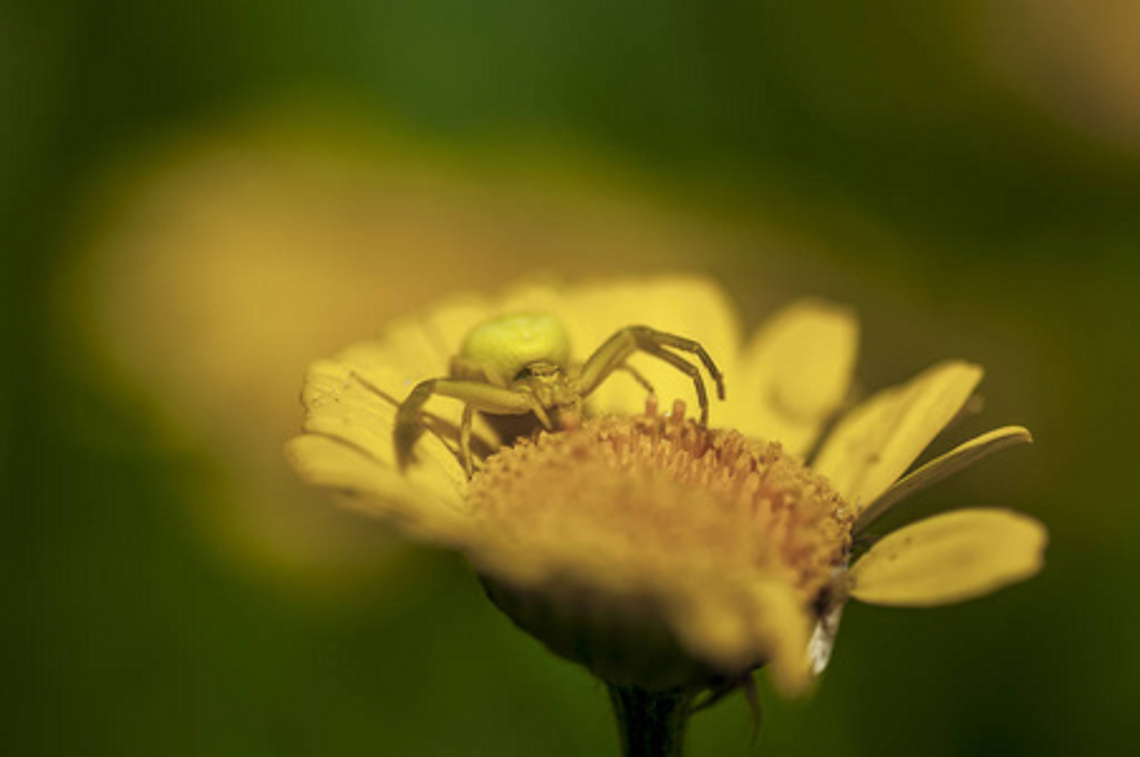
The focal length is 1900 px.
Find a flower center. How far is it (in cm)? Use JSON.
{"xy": [667, 505], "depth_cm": 8.2}
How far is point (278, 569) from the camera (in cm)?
12.8
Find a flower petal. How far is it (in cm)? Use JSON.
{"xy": [949, 558], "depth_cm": 7.8}
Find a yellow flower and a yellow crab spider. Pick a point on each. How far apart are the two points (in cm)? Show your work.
Yellow flower: at (674, 490), depth ≈ 8.4 cm
Yellow crab spider: at (538, 374), depth ≈ 9.7 cm
Gap in the image plane ≈ 0.8 cm
Depth gap = 9.7 - 8.4 = 1.3 cm
Straight-line distance = sqrt(gap in the image plane^2 + depth gap^2) = sqrt(0.8^2 + 1.3^2) = 1.5 cm
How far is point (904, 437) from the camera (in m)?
0.093
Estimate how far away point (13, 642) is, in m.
0.120
